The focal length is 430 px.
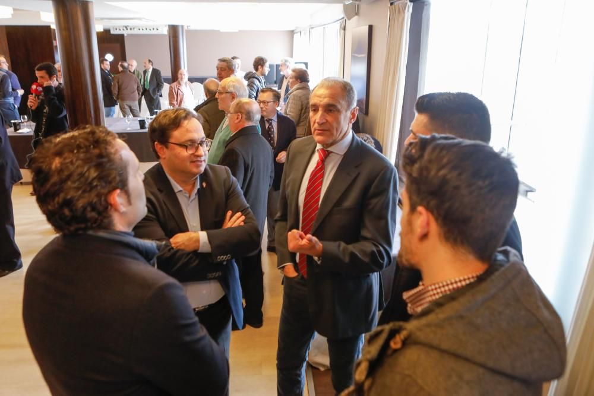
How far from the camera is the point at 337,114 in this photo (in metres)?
1.83

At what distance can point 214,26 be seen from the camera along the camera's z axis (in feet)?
44.9

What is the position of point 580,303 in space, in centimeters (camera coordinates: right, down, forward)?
(100, 37, 152)

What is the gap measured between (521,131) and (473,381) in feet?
7.42

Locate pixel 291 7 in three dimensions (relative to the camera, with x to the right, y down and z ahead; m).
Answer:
(-0.10, -3.96, 8.93)

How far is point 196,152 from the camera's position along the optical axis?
5.68 feet

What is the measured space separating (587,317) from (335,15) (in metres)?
7.56

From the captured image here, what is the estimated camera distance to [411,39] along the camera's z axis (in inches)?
156

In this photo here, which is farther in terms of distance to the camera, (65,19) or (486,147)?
(65,19)

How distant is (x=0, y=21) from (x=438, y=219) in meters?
13.9

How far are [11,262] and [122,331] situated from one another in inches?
144

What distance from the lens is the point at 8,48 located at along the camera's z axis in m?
12.3

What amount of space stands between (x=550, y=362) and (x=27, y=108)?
13287 millimetres

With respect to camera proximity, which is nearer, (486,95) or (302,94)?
(486,95)

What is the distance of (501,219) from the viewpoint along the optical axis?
2.68 feet

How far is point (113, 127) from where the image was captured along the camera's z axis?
6828 millimetres

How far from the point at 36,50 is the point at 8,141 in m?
10.7

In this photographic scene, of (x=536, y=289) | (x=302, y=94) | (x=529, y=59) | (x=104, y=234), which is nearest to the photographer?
(x=536, y=289)

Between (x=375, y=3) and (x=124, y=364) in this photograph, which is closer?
(x=124, y=364)

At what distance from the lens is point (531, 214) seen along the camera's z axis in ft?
6.97

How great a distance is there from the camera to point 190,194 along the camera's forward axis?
1.80 m

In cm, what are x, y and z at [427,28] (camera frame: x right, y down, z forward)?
(117, -152, 386)

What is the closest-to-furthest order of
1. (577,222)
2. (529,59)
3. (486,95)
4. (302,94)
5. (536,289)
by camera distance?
1. (536,289)
2. (577,222)
3. (529,59)
4. (486,95)
5. (302,94)
